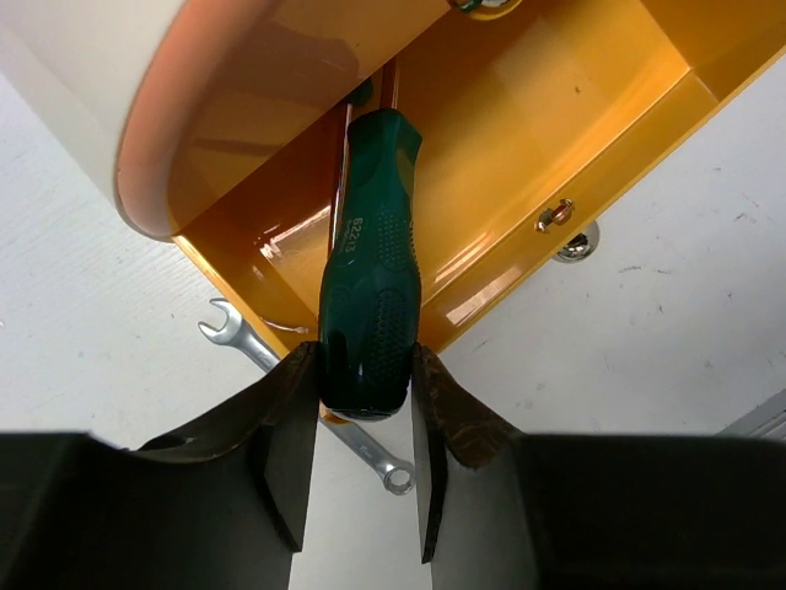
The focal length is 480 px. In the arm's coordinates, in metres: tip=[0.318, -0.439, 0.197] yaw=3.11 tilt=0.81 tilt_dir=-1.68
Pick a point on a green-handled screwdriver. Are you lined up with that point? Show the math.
Green-handled screwdriver: at (370, 295)
Spot straight below the gripper: (366, 353)
Gap right in the image ≈ 0.000 m
Gap up in the image ≈ 0.019 m
Image right, in the arm's axes = (cos(yaw), sin(yaw)) = (cos(3.11), sin(3.11)) = (-1.000, 0.032)
Image up, in the arm's axes = (-sin(yaw), cos(yaw)) = (-0.032, -1.000)
Move = gap right × image right + gap up × image up = 0.000 × (-1.000, 0.032) + 0.019 × (-0.032, -1.000) = (-0.001, -0.019) m
Target = tip + move = (0.318, -0.439) + (-0.001, -0.019) = (0.317, -0.458) m
Distance to move = √((-0.001)² + (-0.019)²) = 0.019 m
Lined up (within 0.02 m)? 0.019 < 0.02, so yes
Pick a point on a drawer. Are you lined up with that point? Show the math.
Drawer: at (549, 103)
Spot straight below the gripper: (366, 353)
Gap right in the image ≈ 0.086 m
Gap up in the image ≈ 0.100 m
Image right, in the arm's axes = (cos(yaw), sin(yaw)) = (cos(3.11), sin(3.11)) = (-1.000, 0.032)
Image up, in the arm's axes = (-sin(yaw), cos(yaw)) = (-0.032, -1.000)
Move = gap right × image right + gap up × image up = 0.086 × (-1.000, 0.032) + 0.100 × (-0.032, -1.000) = (-0.089, -0.097) m
Target = tip + move = (0.318, -0.439) + (-0.089, -0.097) = (0.229, -0.536) m
Distance to move = √((-0.089)² + (-0.097)²) = 0.132 m
Lined up (within 0.02 m)? 0.132 ≥ 0.02, so no
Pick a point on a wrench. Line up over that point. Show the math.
Wrench: at (397, 472)
Spot straight below the gripper: (366, 353)
Gap right in the image ≈ 0.028 m
Gap up in the image ≈ -0.120 m
Image right, in the arm's axes = (cos(yaw), sin(yaw)) = (cos(3.11), sin(3.11)) = (-1.000, 0.032)
Image up, in the arm's axes = (-sin(yaw), cos(yaw)) = (-0.032, -1.000)
Move = gap right × image right + gap up × image up = 0.028 × (-1.000, 0.032) + (-0.120) × (-0.032, -1.000) = (-0.024, 0.121) m
Target = tip + move = (0.318, -0.439) + (-0.024, 0.121) = (0.294, -0.318) m
Distance to move = √((-0.024)² + 0.121²) = 0.123 m
Lined up before the move (within 0.02 m)? 0.123 ≥ 0.02, so no
